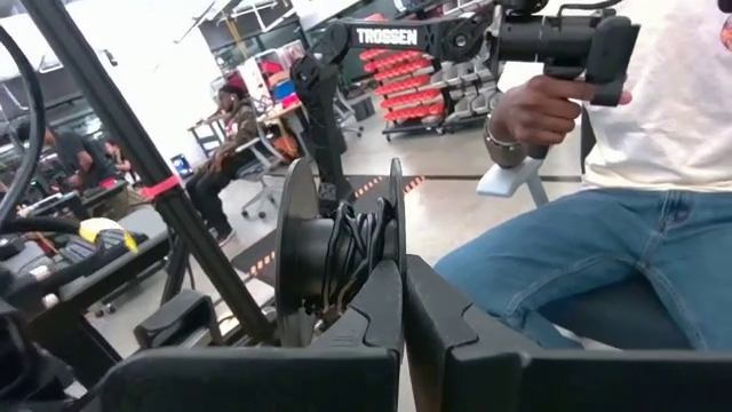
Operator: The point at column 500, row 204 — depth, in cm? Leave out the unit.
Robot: 219.8
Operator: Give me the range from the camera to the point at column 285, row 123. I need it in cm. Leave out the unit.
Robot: 412.5
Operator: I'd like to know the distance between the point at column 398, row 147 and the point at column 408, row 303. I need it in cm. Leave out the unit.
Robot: 394.8
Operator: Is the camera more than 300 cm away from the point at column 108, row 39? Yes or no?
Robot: yes
